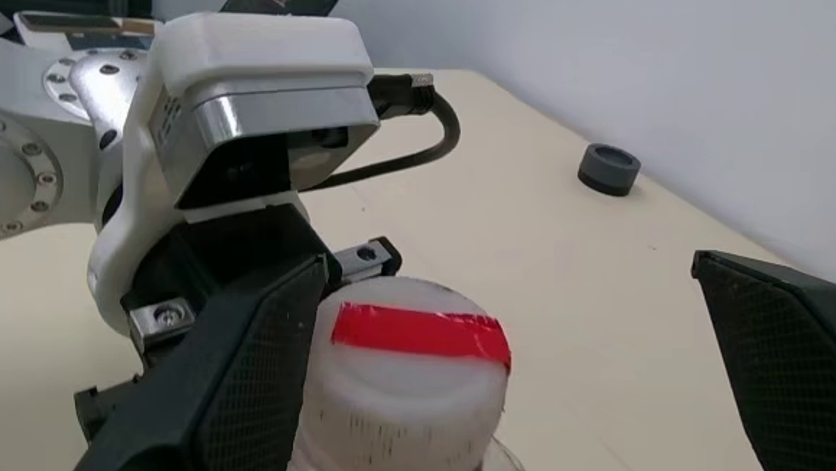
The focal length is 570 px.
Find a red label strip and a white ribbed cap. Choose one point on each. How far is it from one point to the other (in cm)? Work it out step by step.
Red label strip: pixel (377, 327), depth ≈ 11.4 cm
White ribbed cap: pixel (396, 426), depth ≈ 10.4 cm
Gap in the image plane ≈ 1.7 cm
Depth gap = 11.4 - 10.4 = 1.0 cm
Straight-line distance = sqrt(gap in the image plane^2 + depth gap^2) = sqrt(1.7^2 + 1.0^2) = 2.0 cm
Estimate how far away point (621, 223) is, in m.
0.585
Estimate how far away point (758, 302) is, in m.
0.083
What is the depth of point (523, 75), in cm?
85.1
